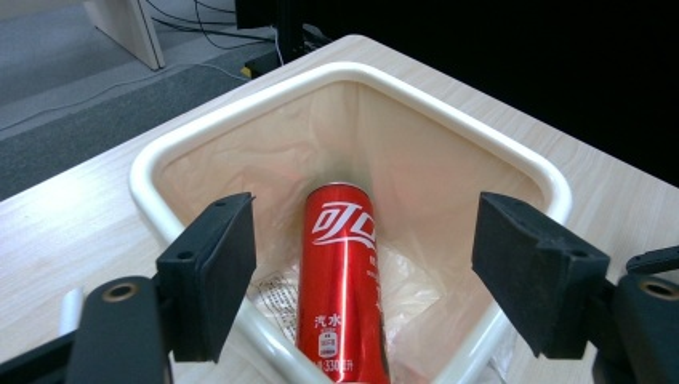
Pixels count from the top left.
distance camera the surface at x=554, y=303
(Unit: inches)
2.7 in
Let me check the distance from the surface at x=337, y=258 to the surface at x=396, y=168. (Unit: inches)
3.0 in
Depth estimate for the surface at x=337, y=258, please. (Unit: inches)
8.8 in
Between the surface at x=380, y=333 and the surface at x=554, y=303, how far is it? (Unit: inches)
5.9 in
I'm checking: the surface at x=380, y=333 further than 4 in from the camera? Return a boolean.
True
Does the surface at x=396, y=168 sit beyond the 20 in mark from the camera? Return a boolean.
False
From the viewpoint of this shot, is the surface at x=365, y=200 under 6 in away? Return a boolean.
False
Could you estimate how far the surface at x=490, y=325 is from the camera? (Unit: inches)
4.6 in
